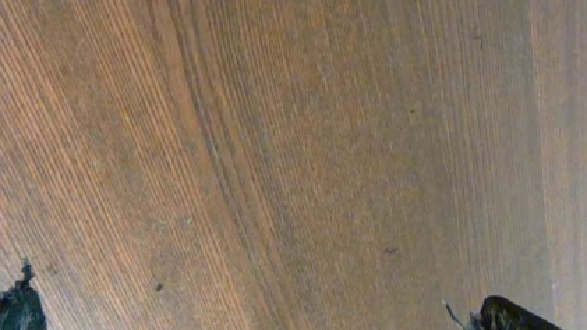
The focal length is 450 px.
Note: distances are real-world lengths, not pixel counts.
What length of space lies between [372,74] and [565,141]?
0.223 meters

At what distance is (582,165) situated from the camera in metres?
0.425

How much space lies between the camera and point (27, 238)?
212 millimetres

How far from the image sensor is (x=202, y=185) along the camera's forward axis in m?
0.250

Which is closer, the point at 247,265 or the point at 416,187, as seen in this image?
the point at 247,265

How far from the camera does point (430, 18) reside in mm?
303

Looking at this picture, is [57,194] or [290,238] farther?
[290,238]

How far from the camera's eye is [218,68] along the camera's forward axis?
24.0 centimetres

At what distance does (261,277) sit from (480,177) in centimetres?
19.3

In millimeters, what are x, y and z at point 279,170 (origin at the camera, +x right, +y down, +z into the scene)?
(-9, 3, 272)

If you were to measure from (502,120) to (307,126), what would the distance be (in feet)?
0.579

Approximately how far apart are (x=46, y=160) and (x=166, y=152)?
0.189ft

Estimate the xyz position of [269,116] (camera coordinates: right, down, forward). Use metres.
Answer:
(-0.014, -0.028, 0.261)

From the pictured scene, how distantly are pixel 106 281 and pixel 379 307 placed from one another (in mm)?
197

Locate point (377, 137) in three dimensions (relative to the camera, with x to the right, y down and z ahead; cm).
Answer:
(5.5, -1.8, 30.3)

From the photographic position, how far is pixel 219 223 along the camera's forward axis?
0.853ft

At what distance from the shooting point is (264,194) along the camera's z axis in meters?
0.270

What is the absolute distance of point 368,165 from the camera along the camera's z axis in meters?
0.304

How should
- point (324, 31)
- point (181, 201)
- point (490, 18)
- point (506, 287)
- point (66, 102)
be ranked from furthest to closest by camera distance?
point (506, 287), point (490, 18), point (324, 31), point (181, 201), point (66, 102)

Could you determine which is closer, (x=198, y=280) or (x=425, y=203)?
(x=198, y=280)

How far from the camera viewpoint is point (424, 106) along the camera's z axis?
0.317 metres

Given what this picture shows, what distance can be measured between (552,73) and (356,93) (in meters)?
0.196

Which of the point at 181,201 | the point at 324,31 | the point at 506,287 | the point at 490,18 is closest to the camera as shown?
the point at 181,201
